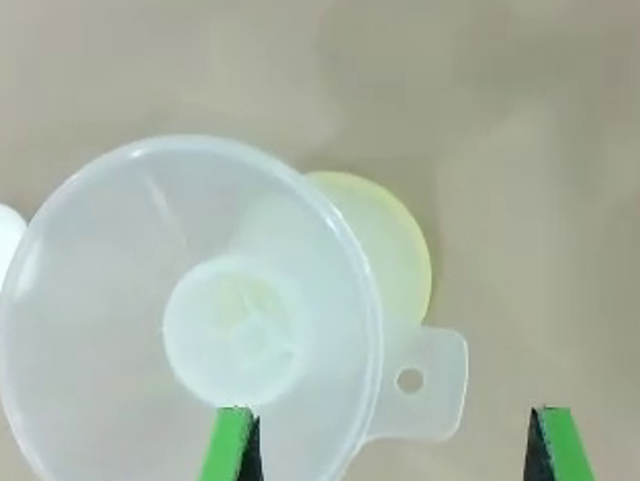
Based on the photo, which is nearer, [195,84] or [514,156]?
[514,156]

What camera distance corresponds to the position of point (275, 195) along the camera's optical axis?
0.610ft

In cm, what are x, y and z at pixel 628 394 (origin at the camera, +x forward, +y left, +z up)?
(35.5, -15.8, -8.0)

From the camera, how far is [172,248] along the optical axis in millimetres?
213

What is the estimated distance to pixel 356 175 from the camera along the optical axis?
377 millimetres

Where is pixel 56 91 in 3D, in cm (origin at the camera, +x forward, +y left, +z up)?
(40.9, 15.4, 8.6)

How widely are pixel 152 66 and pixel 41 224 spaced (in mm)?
231

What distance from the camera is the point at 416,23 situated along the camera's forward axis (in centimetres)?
36.5

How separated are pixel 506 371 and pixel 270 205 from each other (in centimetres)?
21.9

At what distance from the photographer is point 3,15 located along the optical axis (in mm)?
414

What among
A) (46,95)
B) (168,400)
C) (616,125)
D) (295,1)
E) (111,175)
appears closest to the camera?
(111,175)

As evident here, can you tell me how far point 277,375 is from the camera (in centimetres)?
22.3

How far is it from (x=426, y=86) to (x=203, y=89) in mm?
118

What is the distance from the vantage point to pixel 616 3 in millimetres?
342

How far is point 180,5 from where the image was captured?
39.0 cm

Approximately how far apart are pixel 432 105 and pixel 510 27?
2.21 inches

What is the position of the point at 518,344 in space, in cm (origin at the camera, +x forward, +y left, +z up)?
(36.5, -10.0, -5.3)

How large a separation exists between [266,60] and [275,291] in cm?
19.5

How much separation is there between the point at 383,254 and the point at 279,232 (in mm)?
171

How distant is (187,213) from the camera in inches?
7.93

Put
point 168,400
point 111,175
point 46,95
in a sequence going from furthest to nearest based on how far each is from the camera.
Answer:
1. point 46,95
2. point 168,400
3. point 111,175

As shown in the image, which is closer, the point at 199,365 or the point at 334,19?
the point at 199,365
